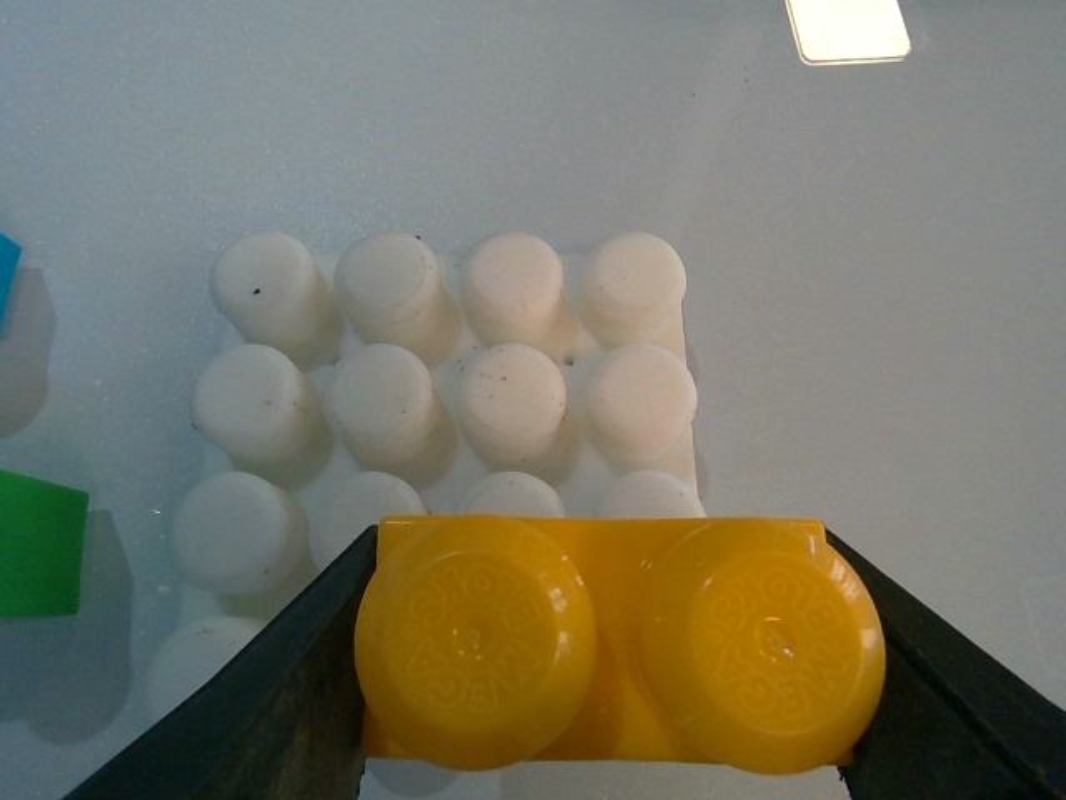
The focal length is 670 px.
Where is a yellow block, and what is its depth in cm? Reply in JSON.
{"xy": [617, 642], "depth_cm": 8.0}
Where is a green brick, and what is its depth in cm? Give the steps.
Pixel: (37, 544)
Opposite edges: (44, 480), (44, 617)
Apparent span = 617 - 480 = 137 px
Real span ≈ 3.1 cm
Depth = focal length * real span / apparent span = 670 * 3.1 / 137 = 15.2 cm
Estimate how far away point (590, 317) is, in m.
0.167
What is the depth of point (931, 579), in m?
0.169
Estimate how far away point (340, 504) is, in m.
0.147
